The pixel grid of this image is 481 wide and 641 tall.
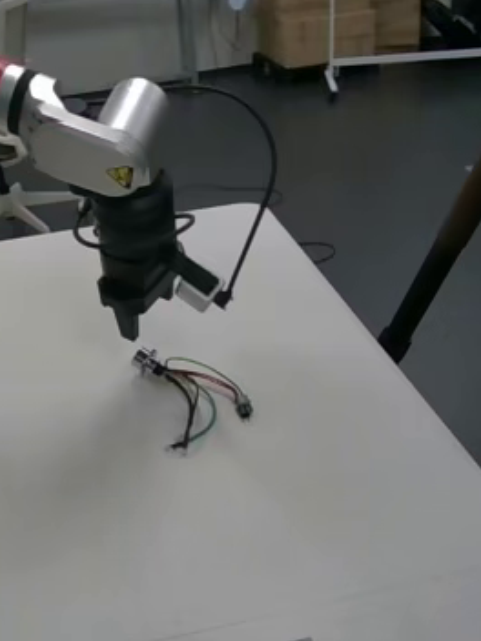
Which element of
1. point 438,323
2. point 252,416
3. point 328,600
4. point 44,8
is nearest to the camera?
point 328,600

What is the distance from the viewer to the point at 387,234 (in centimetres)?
298.2

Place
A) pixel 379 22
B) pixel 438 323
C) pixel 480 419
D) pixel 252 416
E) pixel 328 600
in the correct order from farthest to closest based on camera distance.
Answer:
pixel 379 22, pixel 438 323, pixel 480 419, pixel 252 416, pixel 328 600

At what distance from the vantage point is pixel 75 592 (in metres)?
0.616

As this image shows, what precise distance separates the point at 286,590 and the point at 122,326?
1.136 feet

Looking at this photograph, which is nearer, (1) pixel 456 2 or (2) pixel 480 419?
(2) pixel 480 419

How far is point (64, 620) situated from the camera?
592 mm

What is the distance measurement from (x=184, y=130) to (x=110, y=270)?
148.09 inches

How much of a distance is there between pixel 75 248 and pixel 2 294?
0.183 m

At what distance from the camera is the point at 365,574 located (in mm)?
627

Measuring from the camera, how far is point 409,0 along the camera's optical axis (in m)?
4.841

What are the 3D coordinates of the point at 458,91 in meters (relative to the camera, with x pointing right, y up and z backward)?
(1.372, 1.448, -4.711)

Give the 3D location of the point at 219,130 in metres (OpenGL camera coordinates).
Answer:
(-0.131, 1.135, -4.325)

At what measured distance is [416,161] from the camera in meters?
3.692

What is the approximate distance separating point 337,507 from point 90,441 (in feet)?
0.933

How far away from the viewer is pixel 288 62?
4.814 meters

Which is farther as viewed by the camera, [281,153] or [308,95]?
[308,95]

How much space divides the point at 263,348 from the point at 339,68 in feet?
15.162

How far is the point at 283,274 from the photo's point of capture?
112.6 centimetres

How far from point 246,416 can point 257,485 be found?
0.368ft

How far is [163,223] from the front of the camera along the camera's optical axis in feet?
2.458

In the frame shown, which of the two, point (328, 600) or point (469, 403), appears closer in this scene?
point (328, 600)

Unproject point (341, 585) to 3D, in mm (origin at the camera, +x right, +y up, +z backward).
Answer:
(87, -229, -618)
